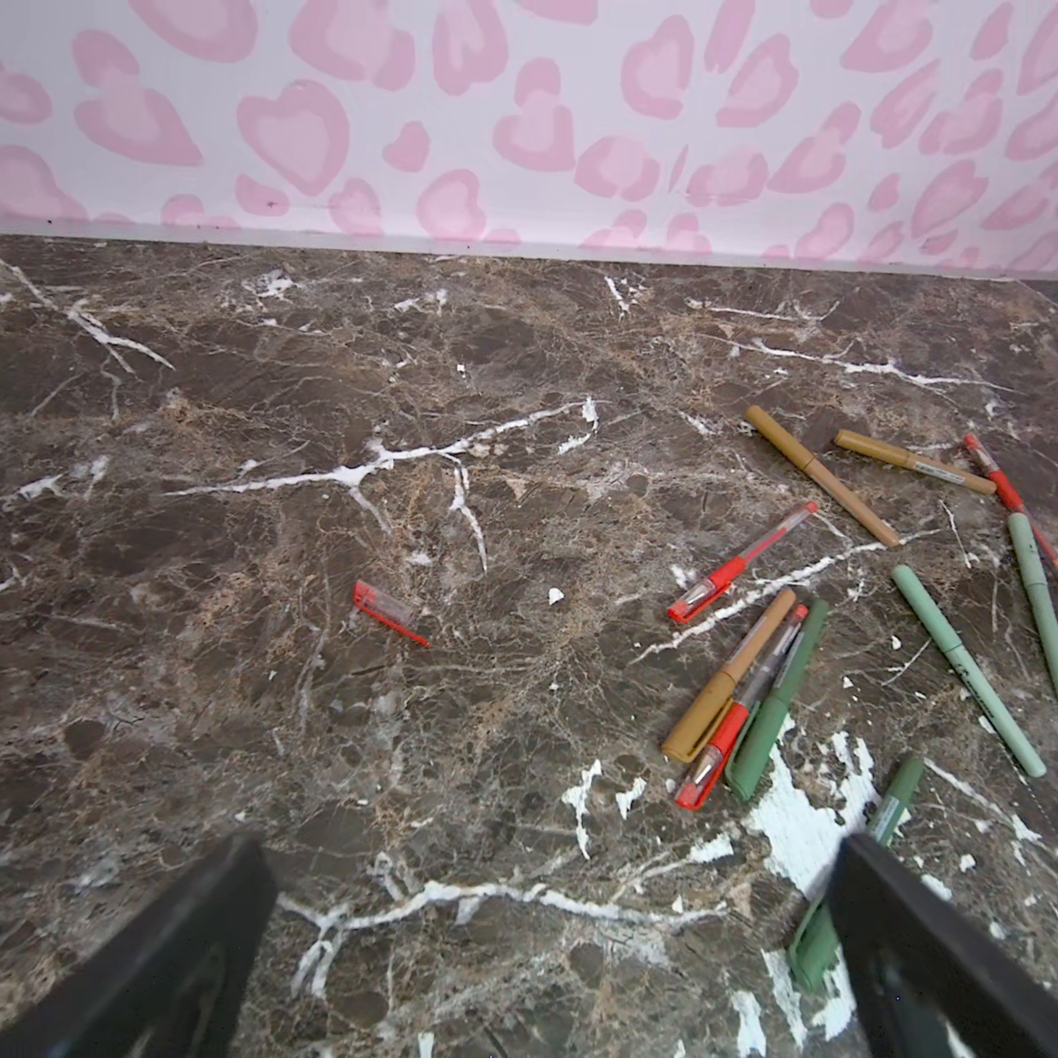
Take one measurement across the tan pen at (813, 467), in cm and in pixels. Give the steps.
Physical size ≈ 14.1 cm
Opposite edges: (749, 408), (897, 546)
Apparent size = sqrt((897 - 749)^2 + (546 - 408)^2) = 202 px
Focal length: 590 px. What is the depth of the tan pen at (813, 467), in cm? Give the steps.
Distance from the camera = focal length * physical size / apparent size = 590 * 14.1 / 202 = 41.2 cm
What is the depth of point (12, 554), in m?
0.303
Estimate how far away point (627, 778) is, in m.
0.314
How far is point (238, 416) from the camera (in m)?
0.369
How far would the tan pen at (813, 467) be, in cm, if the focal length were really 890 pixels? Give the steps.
Distance from the camera = focal length * physical size / apparent size = 890 * 14.1 / 202 = 62.1 cm
